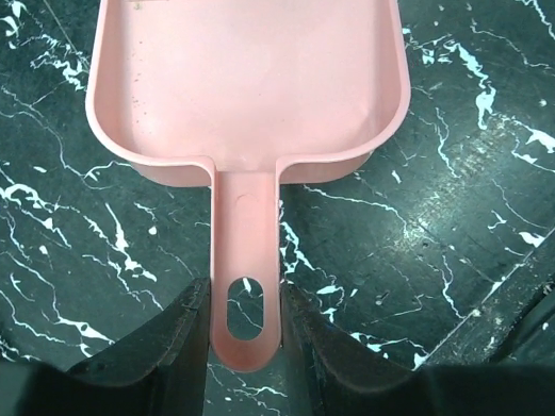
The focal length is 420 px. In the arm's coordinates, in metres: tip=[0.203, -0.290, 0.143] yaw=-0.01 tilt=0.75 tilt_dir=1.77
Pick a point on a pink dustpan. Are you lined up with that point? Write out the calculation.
Pink dustpan: at (250, 89)
Spot straight below the gripper: (284, 242)
Error right in the picture ≈ -0.006 m
Error up in the picture ≈ 0.077 m
Picture right, in the arm's axes = (cos(yaw), sin(yaw)) = (cos(-0.01), sin(-0.01)) = (1.000, -0.010)
Picture up, in the arm's axes = (-sin(yaw), cos(yaw)) = (0.010, 1.000)
Move = error right × picture right + error up × picture up = -0.006 × (1.000, -0.010) + 0.077 × (0.010, 1.000) = (-0.005, 0.077) m
Goal = tip + move = (0.203, -0.290) + (-0.005, 0.077) = (0.198, -0.213) m
Length of the move = √((-0.005)² + 0.077²) = 0.077 m
Lined up (within 0.02 m)? 0.077 ≥ 0.02, so no
